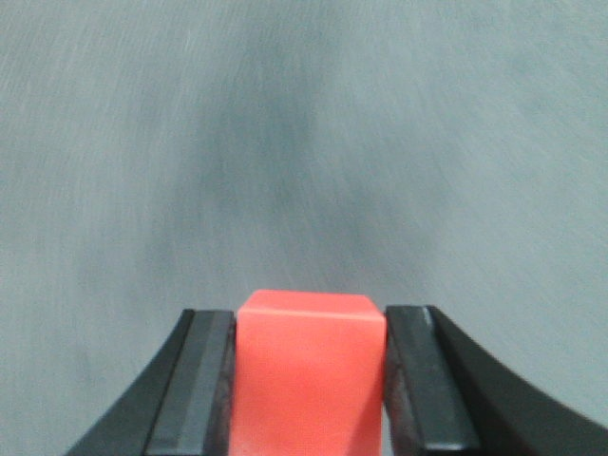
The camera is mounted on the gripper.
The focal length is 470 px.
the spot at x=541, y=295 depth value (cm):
25.1
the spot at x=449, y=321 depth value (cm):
10.5
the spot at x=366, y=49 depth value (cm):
25.6
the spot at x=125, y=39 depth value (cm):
24.4
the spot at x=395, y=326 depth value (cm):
10.1
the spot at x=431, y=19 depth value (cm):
26.1
